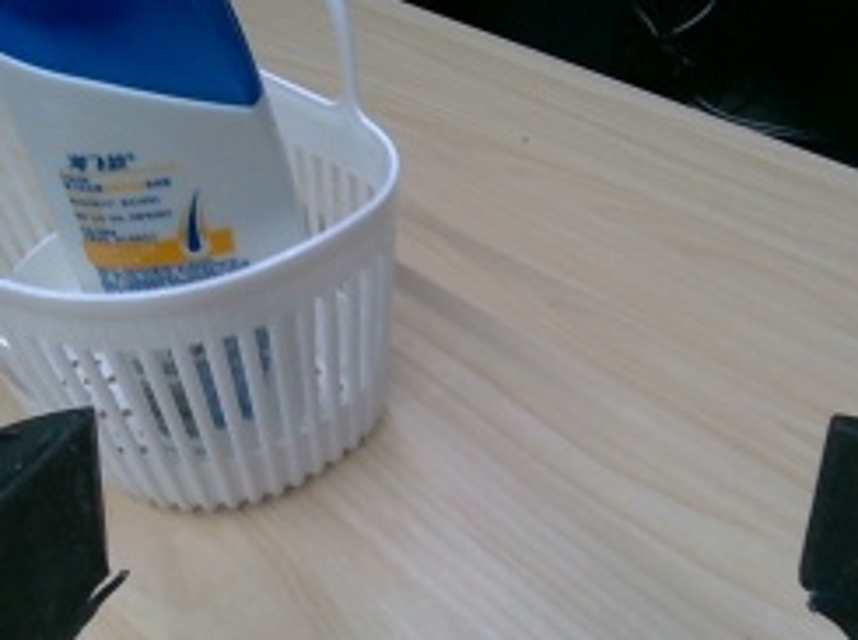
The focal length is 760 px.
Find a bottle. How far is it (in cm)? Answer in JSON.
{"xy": [113, 43], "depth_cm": 15.1}
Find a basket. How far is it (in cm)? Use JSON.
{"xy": [225, 368], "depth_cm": 19.7}
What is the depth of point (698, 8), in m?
1.456
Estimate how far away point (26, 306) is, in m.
0.177
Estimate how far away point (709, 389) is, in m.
0.281
